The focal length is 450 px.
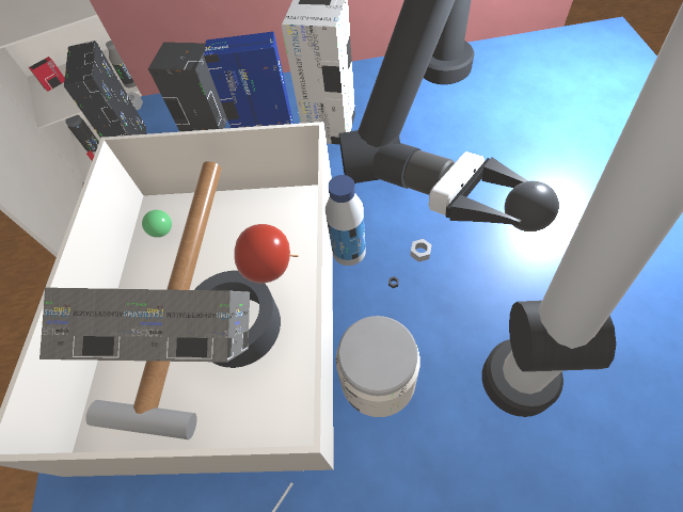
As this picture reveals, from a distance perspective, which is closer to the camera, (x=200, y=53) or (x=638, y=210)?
(x=638, y=210)

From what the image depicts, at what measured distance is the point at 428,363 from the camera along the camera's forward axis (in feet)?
1.748

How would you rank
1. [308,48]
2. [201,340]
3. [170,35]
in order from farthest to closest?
[170,35] > [308,48] > [201,340]

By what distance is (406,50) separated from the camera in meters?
0.545

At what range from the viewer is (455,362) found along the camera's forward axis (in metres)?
0.531

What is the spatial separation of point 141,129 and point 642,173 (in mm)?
736

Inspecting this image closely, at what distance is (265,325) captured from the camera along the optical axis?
518 millimetres

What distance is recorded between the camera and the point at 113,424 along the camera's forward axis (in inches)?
18.63

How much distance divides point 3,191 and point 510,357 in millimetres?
1364

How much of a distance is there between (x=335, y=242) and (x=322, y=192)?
0.073 metres

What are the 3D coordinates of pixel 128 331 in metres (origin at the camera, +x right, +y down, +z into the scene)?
(-0.193, 0.068, 0.410)

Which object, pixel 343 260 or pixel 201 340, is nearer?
pixel 201 340

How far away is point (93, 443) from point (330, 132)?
525 mm

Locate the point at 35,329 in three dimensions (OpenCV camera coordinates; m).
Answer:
(-0.313, 0.075, 0.462)

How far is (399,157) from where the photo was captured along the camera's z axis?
59.5 cm

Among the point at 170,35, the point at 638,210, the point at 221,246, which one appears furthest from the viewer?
the point at 170,35

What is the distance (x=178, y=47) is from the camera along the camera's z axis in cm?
68.9

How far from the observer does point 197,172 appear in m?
0.659

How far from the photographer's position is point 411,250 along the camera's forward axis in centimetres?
60.0

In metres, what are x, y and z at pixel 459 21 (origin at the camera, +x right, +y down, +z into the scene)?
(0.185, -0.368, 0.710)

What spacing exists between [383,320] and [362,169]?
9.61 inches

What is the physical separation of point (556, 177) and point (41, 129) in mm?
1595
